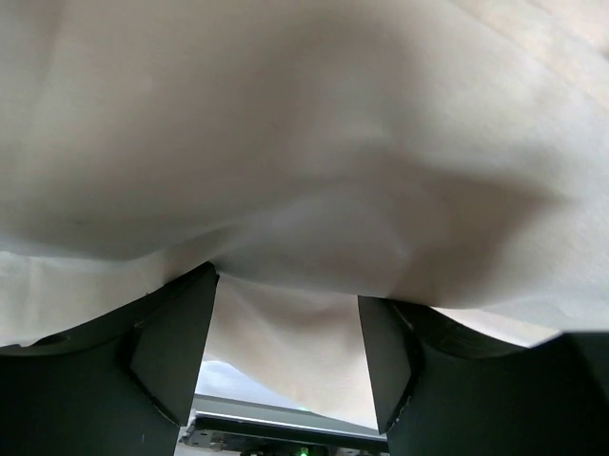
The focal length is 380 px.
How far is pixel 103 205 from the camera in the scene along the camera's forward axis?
115 mm

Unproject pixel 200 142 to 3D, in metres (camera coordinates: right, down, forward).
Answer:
(-0.026, -0.024, 0.099)

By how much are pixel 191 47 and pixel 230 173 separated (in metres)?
0.033

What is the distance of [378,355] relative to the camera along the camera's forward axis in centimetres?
10.8

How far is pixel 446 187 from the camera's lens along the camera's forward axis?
100mm

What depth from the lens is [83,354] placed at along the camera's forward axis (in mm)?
63

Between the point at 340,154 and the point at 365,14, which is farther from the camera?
the point at 340,154

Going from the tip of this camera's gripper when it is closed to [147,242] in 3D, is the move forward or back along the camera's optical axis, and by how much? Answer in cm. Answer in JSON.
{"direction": "back", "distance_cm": 2.3}

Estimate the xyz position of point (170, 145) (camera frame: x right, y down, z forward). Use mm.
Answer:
(-34, -23, 101)

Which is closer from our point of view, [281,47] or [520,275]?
[281,47]

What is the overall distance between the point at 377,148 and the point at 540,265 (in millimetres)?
60

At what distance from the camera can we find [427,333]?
0.079 metres

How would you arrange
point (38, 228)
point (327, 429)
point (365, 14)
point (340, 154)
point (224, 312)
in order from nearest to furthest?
point (365, 14) → point (340, 154) → point (38, 228) → point (224, 312) → point (327, 429)

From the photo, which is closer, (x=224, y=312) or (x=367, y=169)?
(x=367, y=169)

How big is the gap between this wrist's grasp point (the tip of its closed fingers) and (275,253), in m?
0.028

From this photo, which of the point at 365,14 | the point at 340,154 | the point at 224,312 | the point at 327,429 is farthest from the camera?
the point at 327,429

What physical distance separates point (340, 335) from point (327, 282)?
0.107 ft

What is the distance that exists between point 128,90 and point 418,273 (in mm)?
96

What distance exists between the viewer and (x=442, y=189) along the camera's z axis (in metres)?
0.100

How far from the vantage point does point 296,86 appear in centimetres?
8.8

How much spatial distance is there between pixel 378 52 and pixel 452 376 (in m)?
0.066

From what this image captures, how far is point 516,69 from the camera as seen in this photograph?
3.19 inches

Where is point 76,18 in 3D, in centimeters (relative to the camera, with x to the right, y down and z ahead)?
(-4.8, -4.7, 8.1)

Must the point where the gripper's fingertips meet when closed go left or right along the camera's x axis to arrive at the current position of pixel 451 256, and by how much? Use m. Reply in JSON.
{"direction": "right", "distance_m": 0.052}

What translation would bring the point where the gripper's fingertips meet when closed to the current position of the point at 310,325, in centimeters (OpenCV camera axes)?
(1.1, 2.1, 0.0)

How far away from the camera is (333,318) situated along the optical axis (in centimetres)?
14.6

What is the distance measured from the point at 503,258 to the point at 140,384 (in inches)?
4.03
